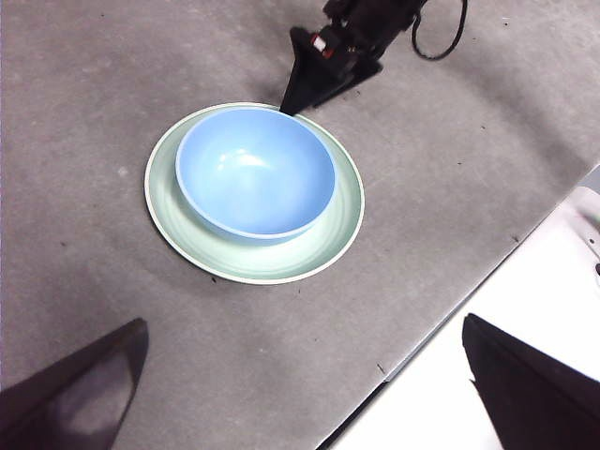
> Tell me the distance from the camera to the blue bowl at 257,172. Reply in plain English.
It's 42.6 cm away.
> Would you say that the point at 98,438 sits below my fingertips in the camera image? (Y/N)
Y.
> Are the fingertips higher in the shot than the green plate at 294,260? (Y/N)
N.
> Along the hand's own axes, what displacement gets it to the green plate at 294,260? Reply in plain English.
You'd move 1.2 cm to the left, 9.4 cm down and 24.6 cm forward.
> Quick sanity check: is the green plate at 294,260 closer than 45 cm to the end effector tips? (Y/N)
Y
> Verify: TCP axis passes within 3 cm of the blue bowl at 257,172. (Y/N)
N
